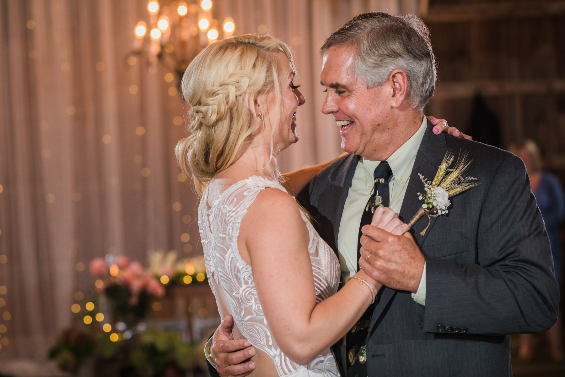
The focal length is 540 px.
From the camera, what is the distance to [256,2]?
21.7 ft

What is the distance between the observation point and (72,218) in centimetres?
624

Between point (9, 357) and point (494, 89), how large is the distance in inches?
251

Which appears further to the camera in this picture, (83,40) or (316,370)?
(83,40)

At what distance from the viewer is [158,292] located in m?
4.44

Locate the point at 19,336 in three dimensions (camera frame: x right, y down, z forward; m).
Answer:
(-2.94, 1.65, 6.07)

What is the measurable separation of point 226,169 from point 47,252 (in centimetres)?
512

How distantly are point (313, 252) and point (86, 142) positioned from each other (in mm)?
5224

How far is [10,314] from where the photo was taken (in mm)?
6062

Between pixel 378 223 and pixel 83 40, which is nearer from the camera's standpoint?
pixel 378 223

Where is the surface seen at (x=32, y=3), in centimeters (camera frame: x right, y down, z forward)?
(-288, -213, 625)

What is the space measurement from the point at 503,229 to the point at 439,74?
5.06 m

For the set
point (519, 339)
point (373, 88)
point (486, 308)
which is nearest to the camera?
point (486, 308)

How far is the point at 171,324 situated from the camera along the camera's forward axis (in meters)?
5.96

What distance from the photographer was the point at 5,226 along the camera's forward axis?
6129 millimetres

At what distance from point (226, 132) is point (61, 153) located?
16.6ft

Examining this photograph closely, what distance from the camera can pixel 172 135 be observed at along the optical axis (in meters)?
6.46

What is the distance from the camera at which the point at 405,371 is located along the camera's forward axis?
180 centimetres

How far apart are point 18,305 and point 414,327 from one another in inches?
217

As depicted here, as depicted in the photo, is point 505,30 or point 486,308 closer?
point 486,308

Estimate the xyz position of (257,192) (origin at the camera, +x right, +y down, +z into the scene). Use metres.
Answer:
(-0.08, 0.01, 1.63)

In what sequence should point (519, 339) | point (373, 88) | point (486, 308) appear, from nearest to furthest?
point (486, 308), point (373, 88), point (519, 339)

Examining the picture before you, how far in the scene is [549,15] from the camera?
642 cm
